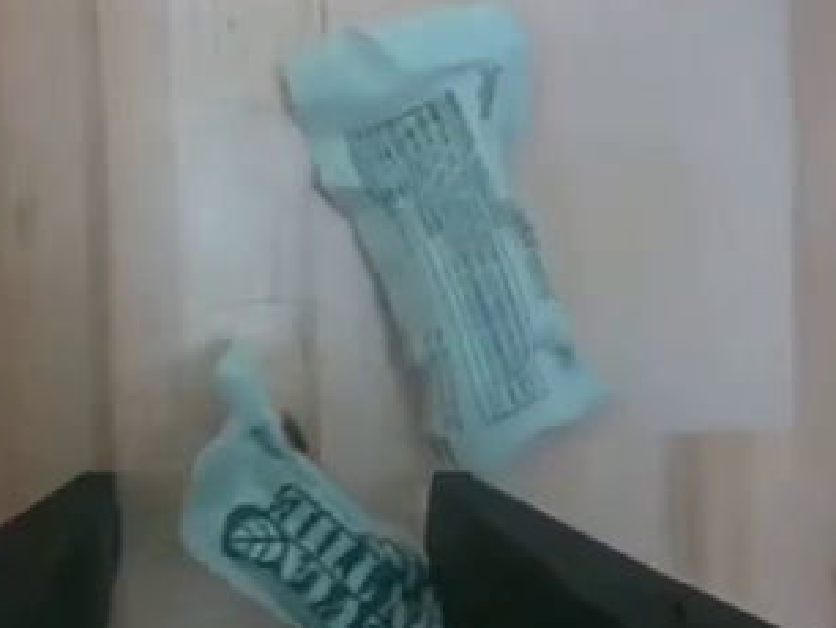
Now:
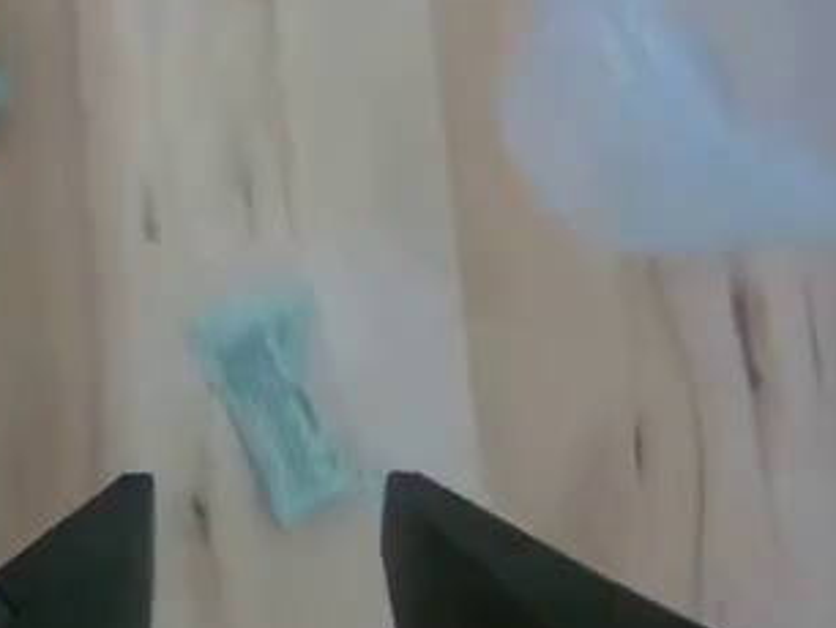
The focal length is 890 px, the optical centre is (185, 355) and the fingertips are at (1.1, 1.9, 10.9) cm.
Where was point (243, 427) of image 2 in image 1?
[389, 278]
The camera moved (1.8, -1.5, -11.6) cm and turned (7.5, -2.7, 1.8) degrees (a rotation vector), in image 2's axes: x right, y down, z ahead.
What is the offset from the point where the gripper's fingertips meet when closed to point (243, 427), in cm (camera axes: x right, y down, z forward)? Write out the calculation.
Same point in image 1: (389, 278)
Lens distortion: small
With the camera's turn undone = (389, 278) rotated by (-7.5, 2.7, -1.8) degrees = (432, 387)
Parallax in x = 432 − 243 = 189 px
Pixels from centre = 432 − 185 = 247 px
Depth = (focal length × move right − pixels from centre × move ahead) / parallax = (890 × 1.8 − 247 × (-11.6)) / 189 = (1602 − (-2865.2)) / 189 = 4467.2 / 189 = 23.6 cm
Right of the camera = (x − centre x) × depth / focal length = (243 − 185) × 23.6 / 890 = 1.5 cm
Down from the camera = (y − centre y) × depth / focal length = (427 − 355) × 23.6 / 890 = 1.9 cm
Offset = (right, down, depth) − fingertips = (1.5, 1.9, 23.6) − (1.1, 1.9, 10.9) = (0.4, 0.0, 12.7) cm
Between the fingers? no
